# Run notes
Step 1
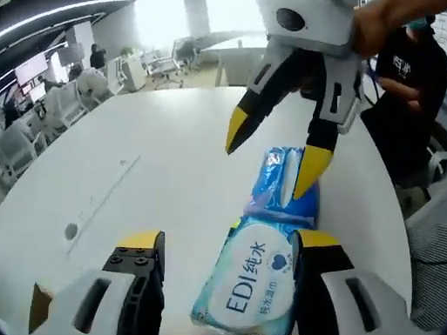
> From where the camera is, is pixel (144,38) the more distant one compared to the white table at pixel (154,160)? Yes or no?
yes
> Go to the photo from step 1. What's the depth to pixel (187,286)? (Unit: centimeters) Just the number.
20.0
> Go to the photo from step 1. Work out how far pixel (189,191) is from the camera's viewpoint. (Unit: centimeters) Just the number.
31.9
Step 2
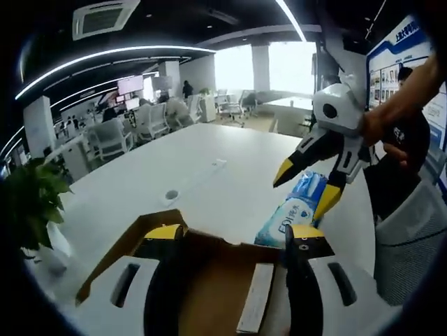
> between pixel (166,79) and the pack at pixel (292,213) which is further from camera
pixel (166,79)
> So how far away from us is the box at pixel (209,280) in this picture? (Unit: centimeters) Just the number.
20.3
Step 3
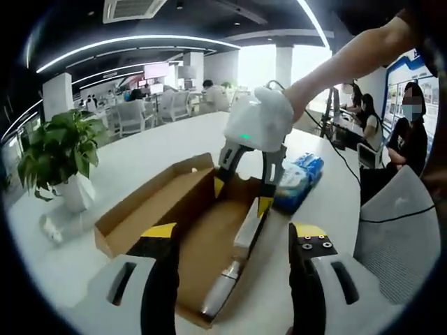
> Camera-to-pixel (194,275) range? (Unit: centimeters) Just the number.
19.7
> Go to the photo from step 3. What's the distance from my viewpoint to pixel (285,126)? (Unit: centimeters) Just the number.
15.2
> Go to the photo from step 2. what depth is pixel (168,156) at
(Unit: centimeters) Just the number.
66.9
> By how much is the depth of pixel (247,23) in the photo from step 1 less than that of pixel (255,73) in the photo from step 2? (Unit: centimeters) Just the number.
91.7
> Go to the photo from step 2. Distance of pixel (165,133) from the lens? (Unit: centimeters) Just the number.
255.8
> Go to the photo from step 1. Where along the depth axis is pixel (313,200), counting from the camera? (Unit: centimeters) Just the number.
21.6
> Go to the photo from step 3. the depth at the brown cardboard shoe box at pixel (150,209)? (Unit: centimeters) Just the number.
26.1
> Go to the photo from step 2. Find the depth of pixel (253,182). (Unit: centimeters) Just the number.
46.6
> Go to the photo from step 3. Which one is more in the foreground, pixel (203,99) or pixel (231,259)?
pixel (231,259)
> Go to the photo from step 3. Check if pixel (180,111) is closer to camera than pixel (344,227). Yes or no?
no
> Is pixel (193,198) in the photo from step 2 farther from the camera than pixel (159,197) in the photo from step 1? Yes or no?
yes
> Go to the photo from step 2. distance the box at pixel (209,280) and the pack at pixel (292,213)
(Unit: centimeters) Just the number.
20.3
